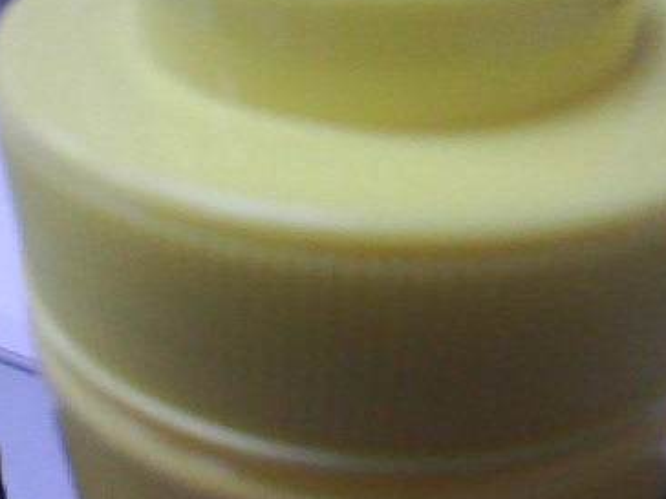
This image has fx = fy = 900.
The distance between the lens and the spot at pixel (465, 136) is 6.6 centimeters.
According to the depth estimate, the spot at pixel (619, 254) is 6.4 centimeters from the camera.
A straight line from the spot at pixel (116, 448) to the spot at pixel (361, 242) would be 2.9 centimeters long.
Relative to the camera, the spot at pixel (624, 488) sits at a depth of 8.1 centimeters.
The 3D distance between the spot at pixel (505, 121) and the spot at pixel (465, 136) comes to 0.4 centimeters.
